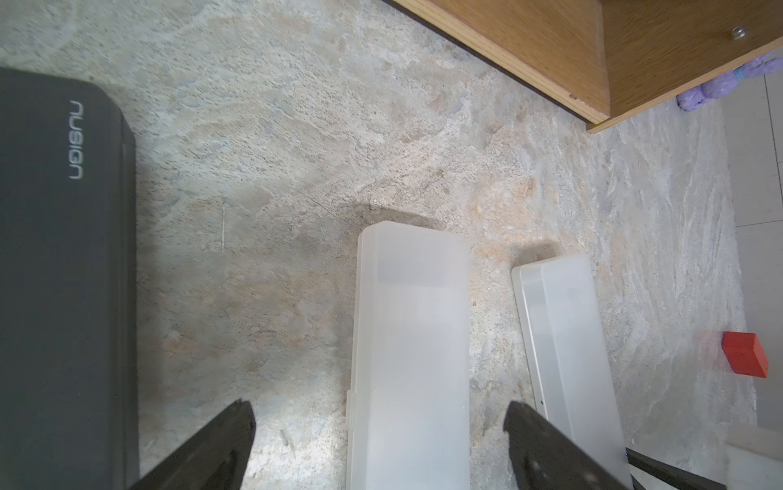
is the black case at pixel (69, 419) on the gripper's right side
Nope.
